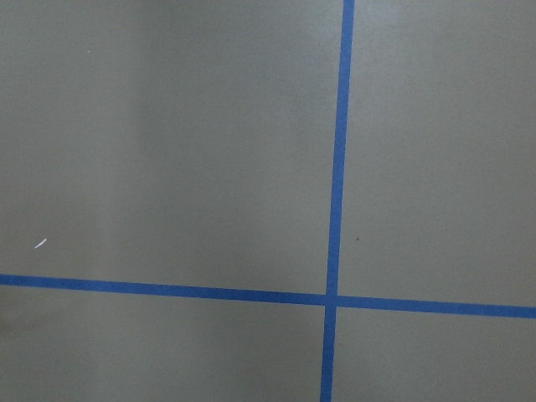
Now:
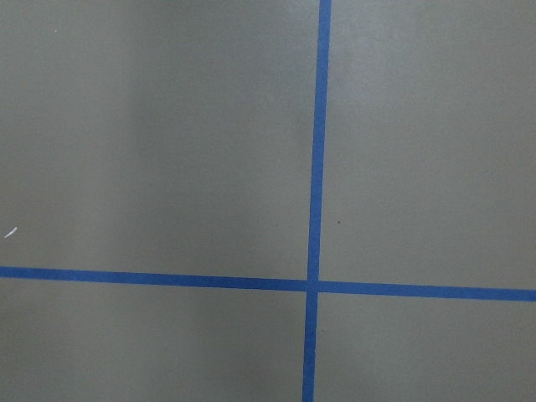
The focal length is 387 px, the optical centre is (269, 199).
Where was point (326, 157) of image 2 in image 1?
[346, 176]
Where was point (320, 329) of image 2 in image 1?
[338, 343]
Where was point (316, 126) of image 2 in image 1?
[337, 146]
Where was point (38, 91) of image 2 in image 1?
[70, 108]
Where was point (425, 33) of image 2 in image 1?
[442, 60]
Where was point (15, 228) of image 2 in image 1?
[44, 239]
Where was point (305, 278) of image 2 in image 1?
[324, 293]
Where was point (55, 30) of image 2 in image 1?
[89, 51]
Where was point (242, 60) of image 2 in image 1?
[267, 82]
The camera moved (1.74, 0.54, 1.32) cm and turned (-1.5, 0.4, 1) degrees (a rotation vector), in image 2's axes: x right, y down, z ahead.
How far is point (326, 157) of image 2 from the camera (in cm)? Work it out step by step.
Match in image 1: (346, 176)
Lens distortion: small
With the camera's turn undone = (346, 176) rotated by (1.5, -0.4, -1) degrees = (343, 165)
Shift in x = 343 − 326 = 17 px
Pixels from centre = 343 − 269 = 74 px
Depth = (focal length × move right − pixels from centre × move ahead) / shift = (387 × 1.74 − 74 × 1.32) / 17 = (673.38 − 97.68) / 17 = 575.7 / 17 = 33.9 cm
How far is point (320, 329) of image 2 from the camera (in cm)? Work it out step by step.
Match in image 1: (338, 343)
Lens distortion: small
With the camera's turn undone = (338, 343) rotated by (1.5, -0.4, -1) degrees = (337, 330)
Shift in x = 337 − 320 = 17 px
Pixels from centre = 337 − 269 = 68 px
Depth = (focal length × move right − pixels from centre × move ahead) / shift = (387 × 1.74 − 68 × 1.32) / 17 = (673.38 − 89.76) / 17 = 583.62 / 17 = 34.3 cm
